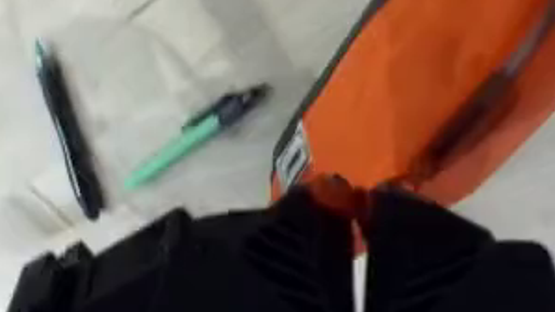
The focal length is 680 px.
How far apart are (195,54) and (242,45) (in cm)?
3.1

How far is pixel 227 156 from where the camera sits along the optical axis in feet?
1.356

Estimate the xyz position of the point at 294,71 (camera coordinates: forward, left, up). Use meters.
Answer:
(0.349, -0.009, 0.043)

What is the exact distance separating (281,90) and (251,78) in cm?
1.7

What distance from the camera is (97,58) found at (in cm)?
40.7

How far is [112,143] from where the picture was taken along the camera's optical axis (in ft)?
1.486

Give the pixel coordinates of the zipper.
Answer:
[520, 47]

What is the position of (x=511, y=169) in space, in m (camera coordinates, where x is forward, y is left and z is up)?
(0.328, -0.116, -0.007)

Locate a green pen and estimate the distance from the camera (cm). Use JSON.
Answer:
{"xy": [190, 138], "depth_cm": 40.4}

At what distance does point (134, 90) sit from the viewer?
411 mm

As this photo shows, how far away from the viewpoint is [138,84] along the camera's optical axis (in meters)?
0.406

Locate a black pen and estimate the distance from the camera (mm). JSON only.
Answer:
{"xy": [65, 129], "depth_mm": 453}

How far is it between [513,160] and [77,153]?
0.285 m

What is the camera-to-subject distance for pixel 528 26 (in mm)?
191

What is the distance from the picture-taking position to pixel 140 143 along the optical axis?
0.441 metres

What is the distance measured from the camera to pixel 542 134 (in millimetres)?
308
